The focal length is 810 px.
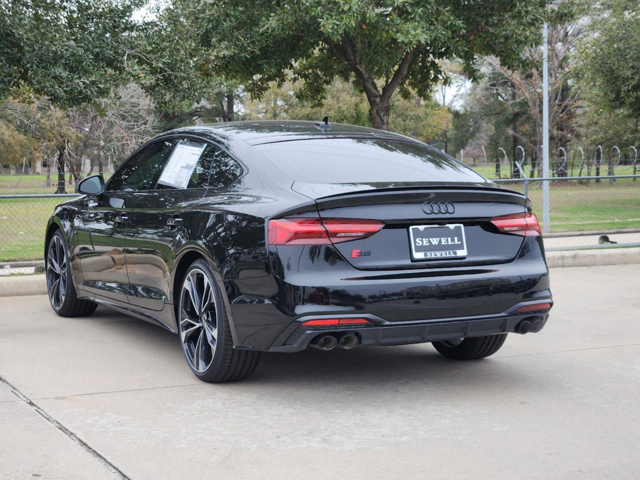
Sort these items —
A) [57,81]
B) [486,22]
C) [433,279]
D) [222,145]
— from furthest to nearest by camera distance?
[486,22] > [57,81] > [222,145] > [433,279]

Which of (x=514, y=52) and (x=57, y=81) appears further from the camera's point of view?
(x=514, y=52)

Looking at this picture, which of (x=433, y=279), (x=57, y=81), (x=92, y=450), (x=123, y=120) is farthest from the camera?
(x=123, y=120)

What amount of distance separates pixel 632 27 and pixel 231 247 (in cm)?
2333

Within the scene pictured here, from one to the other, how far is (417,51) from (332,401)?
54.2 feet

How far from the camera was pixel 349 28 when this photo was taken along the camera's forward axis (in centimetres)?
1761

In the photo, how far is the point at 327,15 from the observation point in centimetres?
1766

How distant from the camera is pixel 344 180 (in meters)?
4.66

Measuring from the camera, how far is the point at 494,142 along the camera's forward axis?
68.1 meters

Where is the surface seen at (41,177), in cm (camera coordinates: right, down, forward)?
(-2035, -455, 5912)

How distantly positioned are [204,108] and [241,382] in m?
63.3

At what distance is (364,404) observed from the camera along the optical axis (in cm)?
455

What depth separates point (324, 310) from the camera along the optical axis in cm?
423

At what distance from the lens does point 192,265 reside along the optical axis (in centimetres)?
498

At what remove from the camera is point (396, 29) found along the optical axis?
57.6ft

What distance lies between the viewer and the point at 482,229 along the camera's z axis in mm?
4664

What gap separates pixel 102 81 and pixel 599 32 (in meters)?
17.4

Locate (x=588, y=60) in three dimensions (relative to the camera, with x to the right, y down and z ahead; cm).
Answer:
(855, -571, 2577)

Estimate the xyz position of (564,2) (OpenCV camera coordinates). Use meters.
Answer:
(6.17, -5.99, 20.42)

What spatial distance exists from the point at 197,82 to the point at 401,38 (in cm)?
440

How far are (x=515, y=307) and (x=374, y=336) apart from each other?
91 cm

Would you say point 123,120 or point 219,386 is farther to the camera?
point 123,120
